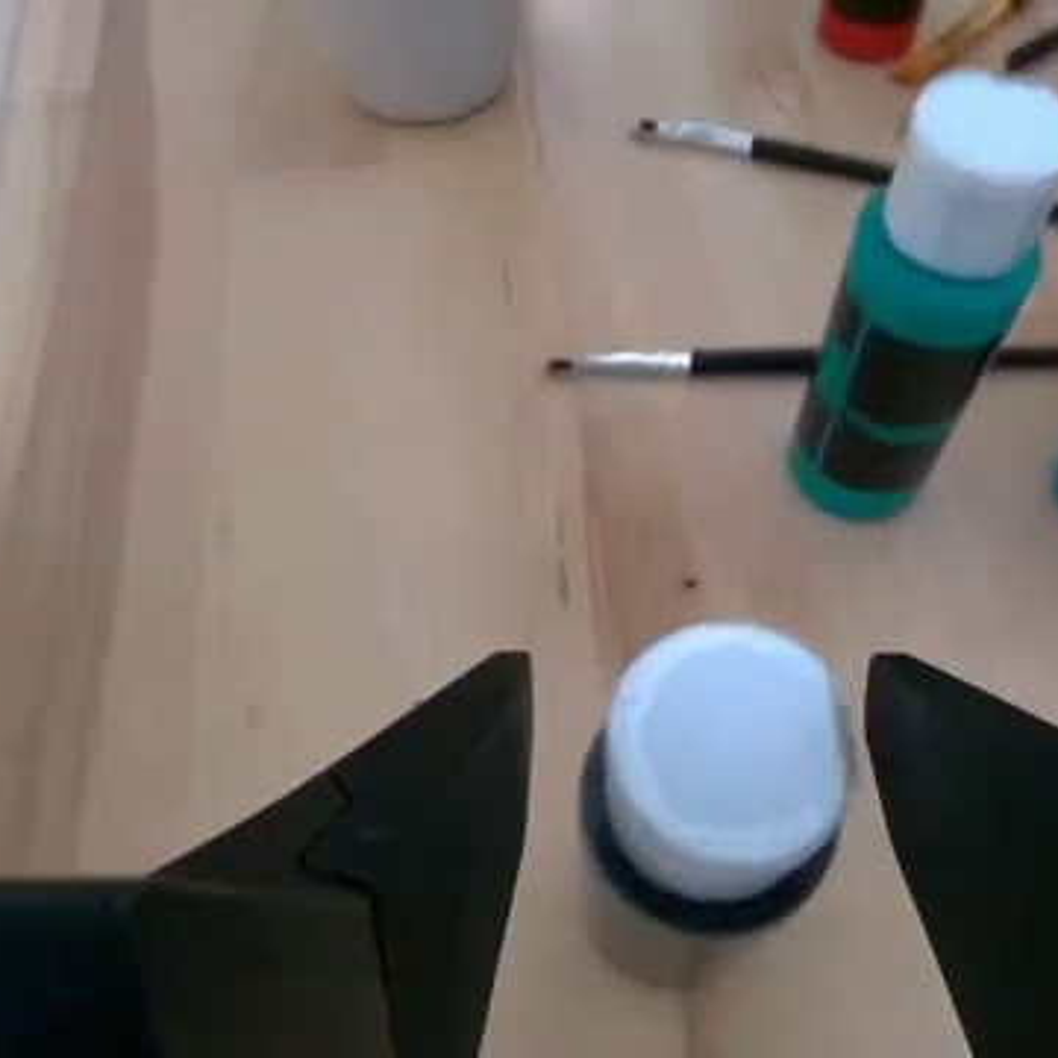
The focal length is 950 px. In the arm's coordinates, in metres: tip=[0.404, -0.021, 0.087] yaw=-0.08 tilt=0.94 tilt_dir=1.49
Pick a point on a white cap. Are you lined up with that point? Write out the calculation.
White cap: at (718, 771)
Going straight down, the gripper lands at: (706, 708)
Gap right in the image: about 0.001 m
Gap up in the image: about -0.007 m
Image right, in the arm's axes = (cos(yaw), sin(yaw)) = (cos(-0.08), sin(-0.08)) = (0.997, -0.080)
Image up, in the arm's axes = (-sin(yaw), cos(yaw)) = (0.080, 0.997)
Move = gap right * image right + gap up * image up = 0.001 * (0.997, -0.080) + (-0.007) * (0.080, 0.997) = (0.000, -0.007) m
Goal = tip + move = (0.404, -0.021) + (0.000, -0.007) = (0.404, -0.028) m
Distance to move = sqrt(0.000^2 + (-0.007)^2) = 0.007 m
Lined up (within 0.02 m)? 0.007 < 0.02, so yes
